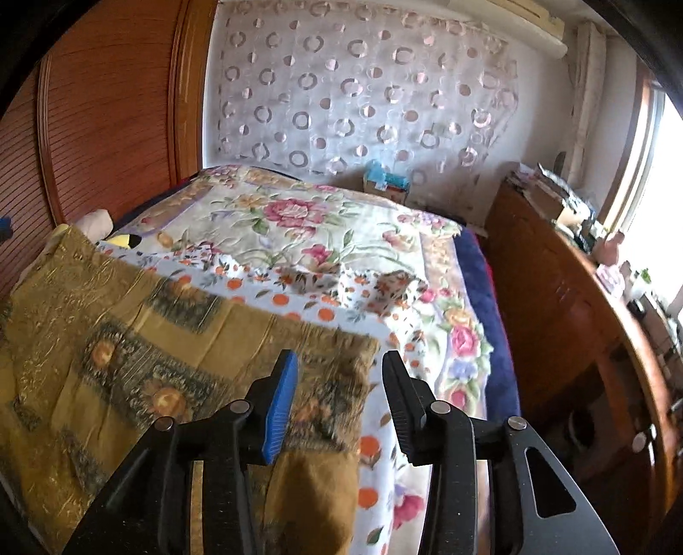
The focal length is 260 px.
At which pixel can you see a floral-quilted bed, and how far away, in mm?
[324, 238], 906 mm

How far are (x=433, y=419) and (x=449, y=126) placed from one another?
191.8cm

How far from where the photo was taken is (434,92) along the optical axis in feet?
4.314

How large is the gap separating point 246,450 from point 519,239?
1.752 metres

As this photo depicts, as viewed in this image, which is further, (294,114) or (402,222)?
(294,114)

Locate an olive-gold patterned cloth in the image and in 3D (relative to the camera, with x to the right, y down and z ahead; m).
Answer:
(141, 354), at (-0.213, 0.069, 0.215)

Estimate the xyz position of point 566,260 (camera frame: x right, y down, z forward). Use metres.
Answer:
(1.083, -0.139, 0.937)

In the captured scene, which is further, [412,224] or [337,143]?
[337,143]

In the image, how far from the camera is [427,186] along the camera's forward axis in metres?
1.757

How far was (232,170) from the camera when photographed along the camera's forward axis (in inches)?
46.44

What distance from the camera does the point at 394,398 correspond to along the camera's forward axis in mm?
91

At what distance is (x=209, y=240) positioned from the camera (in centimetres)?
76.7

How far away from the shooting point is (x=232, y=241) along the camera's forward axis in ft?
2.591

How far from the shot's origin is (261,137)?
169.5 centimetres

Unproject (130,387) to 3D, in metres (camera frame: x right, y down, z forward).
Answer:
(-0.208, 0.097, 0.184)

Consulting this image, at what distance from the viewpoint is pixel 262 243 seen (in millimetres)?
816

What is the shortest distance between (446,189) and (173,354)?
1948mm

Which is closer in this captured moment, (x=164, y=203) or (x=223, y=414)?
(x=223, y=414)

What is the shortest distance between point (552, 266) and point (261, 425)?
1.469 metres
